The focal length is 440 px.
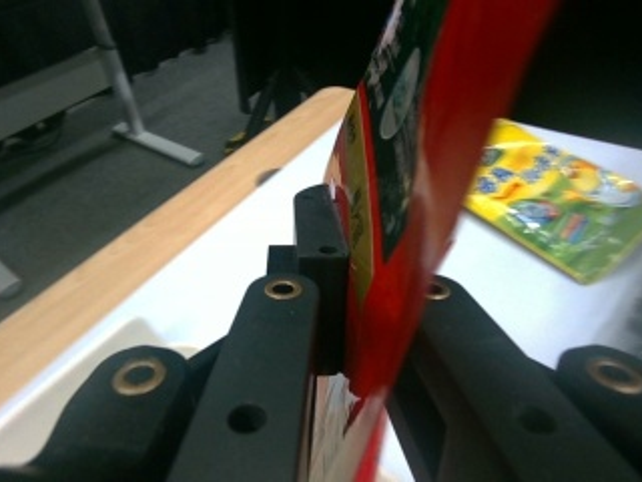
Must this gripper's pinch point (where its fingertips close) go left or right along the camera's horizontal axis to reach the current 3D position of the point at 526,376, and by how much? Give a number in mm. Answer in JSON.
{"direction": "right", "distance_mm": 27}

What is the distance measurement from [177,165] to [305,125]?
3.804ft

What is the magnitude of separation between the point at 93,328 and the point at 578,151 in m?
0.543

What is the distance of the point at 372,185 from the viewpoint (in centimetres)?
8.3

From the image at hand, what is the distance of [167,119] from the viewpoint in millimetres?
1871

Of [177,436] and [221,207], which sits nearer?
[177,436]

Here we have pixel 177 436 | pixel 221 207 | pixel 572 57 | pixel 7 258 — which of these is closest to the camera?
pixel 177 436

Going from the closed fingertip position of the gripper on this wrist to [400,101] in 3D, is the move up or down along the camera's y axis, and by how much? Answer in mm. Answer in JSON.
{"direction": "up", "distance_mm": 19}

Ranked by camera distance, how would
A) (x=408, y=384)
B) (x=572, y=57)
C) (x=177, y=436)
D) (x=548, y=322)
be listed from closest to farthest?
(x=177, y=436) → (x=408, y=384) → (x=548, y=322) → (x=572, y=57)

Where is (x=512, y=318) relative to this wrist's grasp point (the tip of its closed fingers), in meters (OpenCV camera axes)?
(0.150, 0.066, 0.241)

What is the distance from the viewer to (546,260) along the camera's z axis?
0.393 meters

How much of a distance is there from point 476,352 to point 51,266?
145.2 cm

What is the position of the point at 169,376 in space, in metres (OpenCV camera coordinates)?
(-0.021, 0.019, 0.059)

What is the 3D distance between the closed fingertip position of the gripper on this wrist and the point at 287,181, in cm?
38.7

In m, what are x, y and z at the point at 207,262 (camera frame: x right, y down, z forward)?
(-0.106, 0.020, 0.403)

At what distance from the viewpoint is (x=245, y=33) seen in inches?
54.51

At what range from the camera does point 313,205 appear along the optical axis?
106mm

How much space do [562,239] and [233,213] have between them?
1.017 ft

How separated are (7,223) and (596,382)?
5.689ft

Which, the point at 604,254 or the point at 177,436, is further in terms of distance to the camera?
the point at 604,254

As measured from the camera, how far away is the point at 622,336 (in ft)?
1.037

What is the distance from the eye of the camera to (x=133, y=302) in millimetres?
371

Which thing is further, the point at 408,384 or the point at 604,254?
the point at 604,254

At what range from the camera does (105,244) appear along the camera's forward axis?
1.323m

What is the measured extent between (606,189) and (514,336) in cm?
19.0

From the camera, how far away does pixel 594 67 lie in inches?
24.59

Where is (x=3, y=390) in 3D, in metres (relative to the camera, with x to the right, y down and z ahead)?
(-0.250, 0.117, 0.330)
